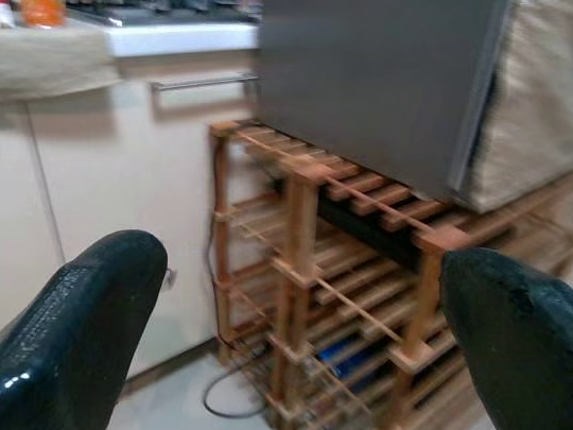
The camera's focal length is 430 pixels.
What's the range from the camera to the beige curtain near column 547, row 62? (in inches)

About 17.4 inches

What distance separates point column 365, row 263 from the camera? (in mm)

About 724 millimeters

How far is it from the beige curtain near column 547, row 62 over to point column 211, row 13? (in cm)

About 60.5 centimeters

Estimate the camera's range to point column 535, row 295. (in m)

About 0.074 meters

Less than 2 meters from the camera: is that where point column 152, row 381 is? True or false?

True

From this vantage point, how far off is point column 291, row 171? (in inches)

About 23.9 inches

